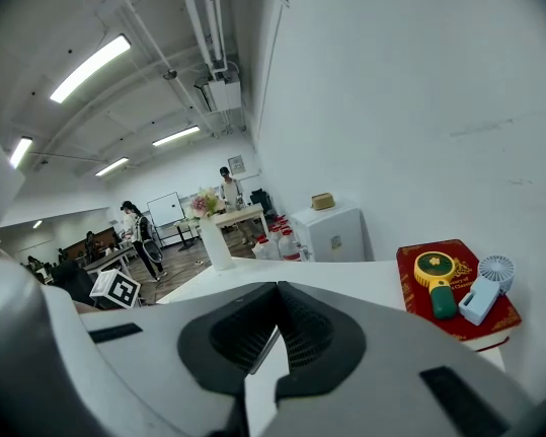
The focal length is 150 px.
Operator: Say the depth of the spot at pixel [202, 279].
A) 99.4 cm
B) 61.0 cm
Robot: B) 61.0 cm
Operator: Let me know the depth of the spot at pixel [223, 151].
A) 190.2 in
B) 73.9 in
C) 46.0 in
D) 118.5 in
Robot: A) 190.2 in
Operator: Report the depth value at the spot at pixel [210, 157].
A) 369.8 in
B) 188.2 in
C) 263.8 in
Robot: B) 188.2 in
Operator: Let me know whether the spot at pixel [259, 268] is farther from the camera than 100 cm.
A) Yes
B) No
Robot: B) No
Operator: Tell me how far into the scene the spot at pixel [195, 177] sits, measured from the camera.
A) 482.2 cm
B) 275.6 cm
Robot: A) 482.2 cm
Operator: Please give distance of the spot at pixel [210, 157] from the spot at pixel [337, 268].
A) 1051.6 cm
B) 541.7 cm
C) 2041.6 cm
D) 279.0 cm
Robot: B) 541.7 cm
